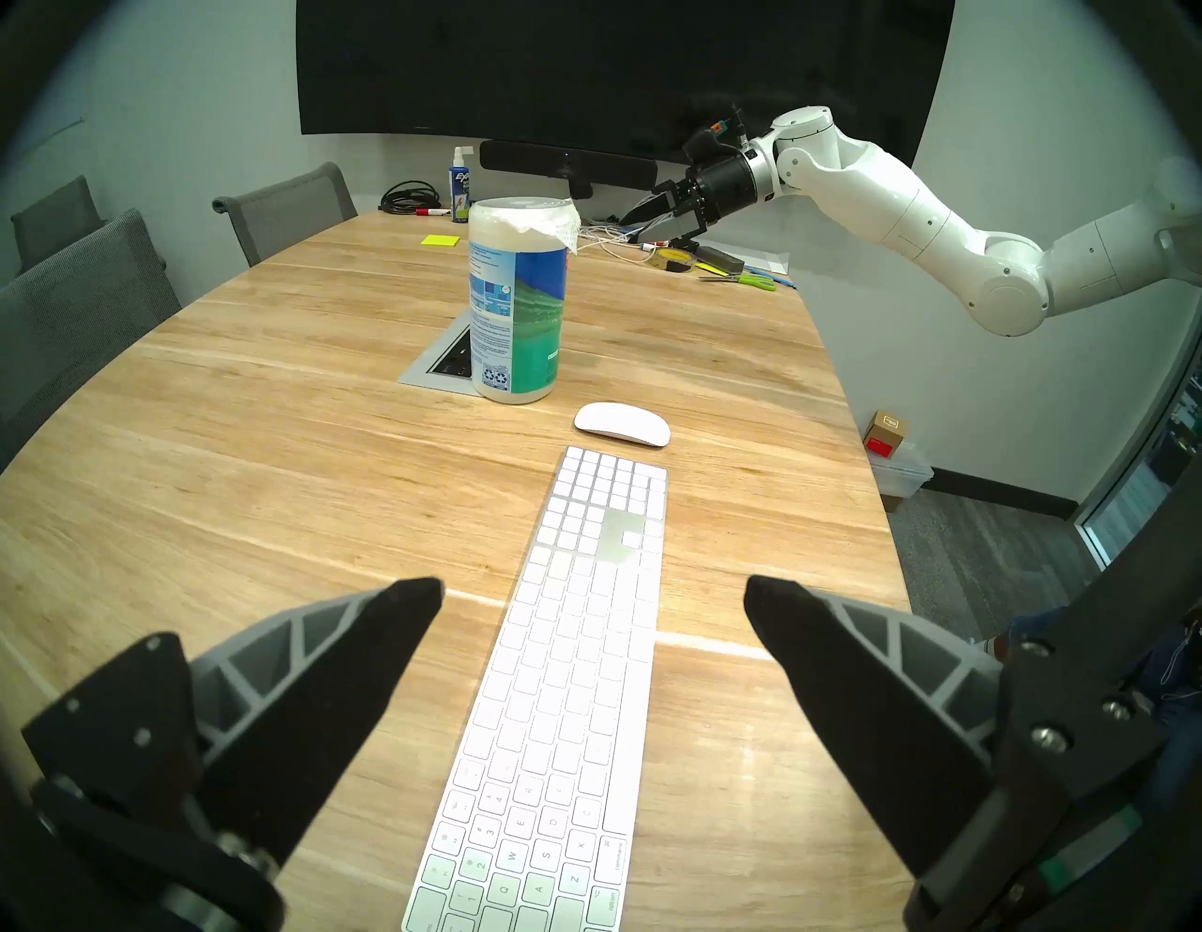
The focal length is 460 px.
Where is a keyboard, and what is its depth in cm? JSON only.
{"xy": [527, 849], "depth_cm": 22.9}
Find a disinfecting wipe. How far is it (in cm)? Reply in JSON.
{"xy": [523, 237], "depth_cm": 42.8}
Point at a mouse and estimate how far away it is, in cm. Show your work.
Location: (607, 419)
Endpoints: (578, 411), (670, 432)
Size in pixels = sqrt((670 - 578)^2 + (432 - 411)^2) = 94 px
True size: about 11.2 cm
Distance = focal length * true size / size in pixels = 460 * 11.2 / 94 = 54.8 cm
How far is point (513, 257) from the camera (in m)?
0.439
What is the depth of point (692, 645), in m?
0.347
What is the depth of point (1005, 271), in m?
0.416
